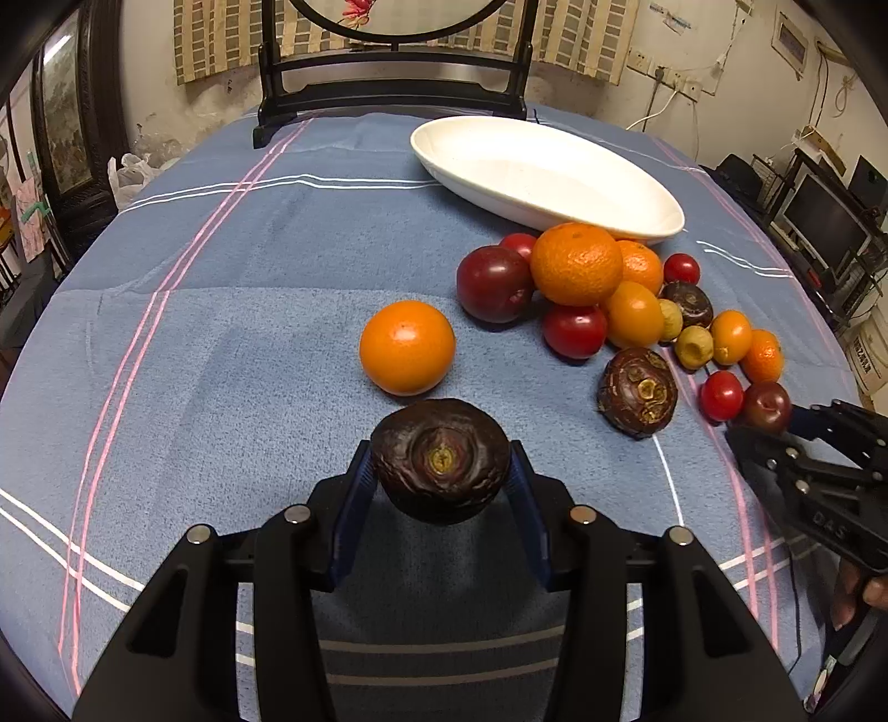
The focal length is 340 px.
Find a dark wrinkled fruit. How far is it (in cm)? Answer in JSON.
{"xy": [439, 455], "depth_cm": 10.3}
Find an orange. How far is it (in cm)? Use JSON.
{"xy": [408, 344], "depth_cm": 12.5}
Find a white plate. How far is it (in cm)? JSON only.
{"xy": [538, 176], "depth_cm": 28.5}
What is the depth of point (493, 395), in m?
0.15
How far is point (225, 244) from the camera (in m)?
0.20
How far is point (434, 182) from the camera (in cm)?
26.3
